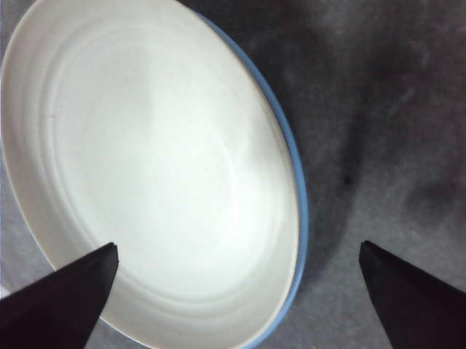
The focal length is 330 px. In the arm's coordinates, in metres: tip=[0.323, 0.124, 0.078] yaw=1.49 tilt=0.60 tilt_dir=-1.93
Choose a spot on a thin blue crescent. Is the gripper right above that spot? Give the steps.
Thin blue crescent: at (303, 207)
Going straight down, the gripper lands at: (289, 219)
Error right in the image ~ 0.007 m
Error up in the image ~ 0.009 m
Image right, in the arm's axes = (cos(yaw), sin(yaw)) = (cos(1.49), sin(1.49)) = (0.081, 0.997)
Image up, in the arm's axes = (-sin(yaw), cos(yaw)) = (-0.997, 0.081)
Move = error right * image right + error up * image up = 0.007 * (0.081, 0.997) + 0.009 * (-0.997, 0.081) = (-0.008, 0.008) m
Target = tip + move = (0.323, 0.124) + (-0.008, 0.008) = (0.315, 0.132) m
Length of the move = sqrt((-0.008)**2 + 0.008**2) = 0.011 m
Lined up (within 0.02 m)? 0.011 < 0.02, so yes
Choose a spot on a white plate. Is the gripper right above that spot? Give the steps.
White plate: at (153, 167)
Going straight down, the gripper lands at: (289, 219)
Error right in the image ~ -0.091 m
Error up in the image ~ 0.016 m
Image right, in the arm's axes = (cos(yaw), sin(yaw)) = (cos(1.49), sin(1.49)) = (0.081, 0.997)
Image up, in the arm's axes = (-sin(yaw), cos(yaw)) = (-0.997, 0.081)
Move = error right * image right + error up * image up = -0.091 * (0.081, 0.997) + 0.016 * (-0.997, 0.081) = (-0.023, -0.089) m
Target = tip + move = (0.323, 0.124) + (-0.023, -0.089) = (0.300, 0.035) m
Length of the move = sqrt((-0.023)**2 + (-0.089)**2) = 0.092 m
Lined up (within 0.02 m)? 0.092 >= 0.02, so no
